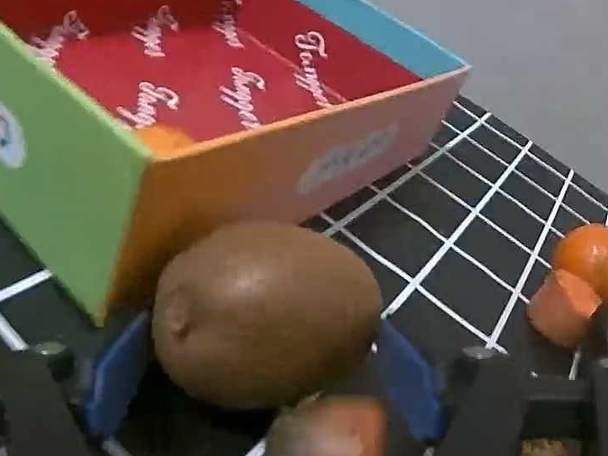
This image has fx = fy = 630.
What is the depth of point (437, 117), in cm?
30.8
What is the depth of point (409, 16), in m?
0.520
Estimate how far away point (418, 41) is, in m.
0.327
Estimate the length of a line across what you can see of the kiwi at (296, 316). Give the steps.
True span ~ 4.9 cm
Opposite edges: (152, 316), (379, 316)
Span in pixels = 379 - 152 = 227 px
